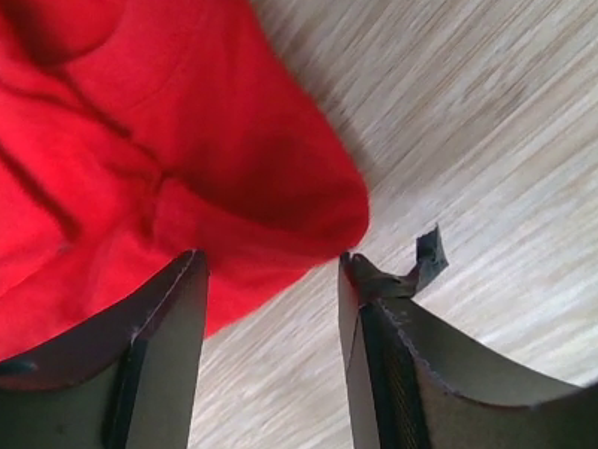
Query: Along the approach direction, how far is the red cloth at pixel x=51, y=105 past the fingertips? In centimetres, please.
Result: Something like 4.8 centimetres.
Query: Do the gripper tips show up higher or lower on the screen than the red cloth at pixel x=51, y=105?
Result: The gripper tips are lower in the camera image.
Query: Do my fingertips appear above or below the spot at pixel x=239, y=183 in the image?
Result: The fingertips appear below the spot at pixel x=239, y=183 in the image.
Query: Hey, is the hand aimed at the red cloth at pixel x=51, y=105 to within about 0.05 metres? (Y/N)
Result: N
